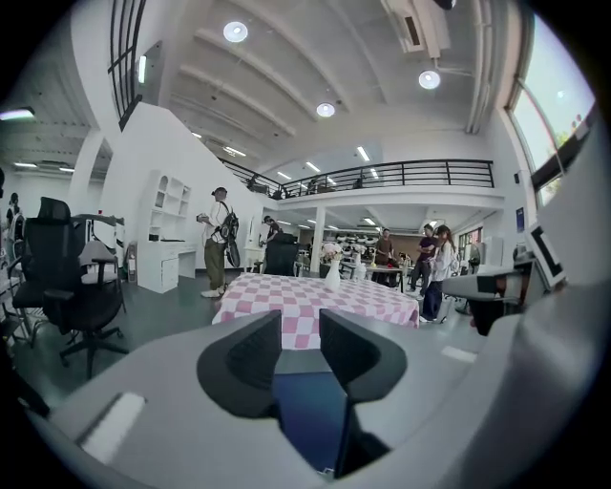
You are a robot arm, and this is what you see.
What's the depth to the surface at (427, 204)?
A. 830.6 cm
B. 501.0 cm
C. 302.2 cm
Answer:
C
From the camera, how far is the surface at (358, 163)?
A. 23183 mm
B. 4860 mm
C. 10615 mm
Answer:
B
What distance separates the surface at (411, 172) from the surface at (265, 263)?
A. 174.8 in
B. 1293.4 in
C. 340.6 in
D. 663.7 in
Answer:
A
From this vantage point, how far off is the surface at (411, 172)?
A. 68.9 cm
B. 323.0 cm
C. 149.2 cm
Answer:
B
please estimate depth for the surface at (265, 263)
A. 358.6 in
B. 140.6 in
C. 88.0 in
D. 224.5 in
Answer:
C
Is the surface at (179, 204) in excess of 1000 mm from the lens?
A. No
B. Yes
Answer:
B
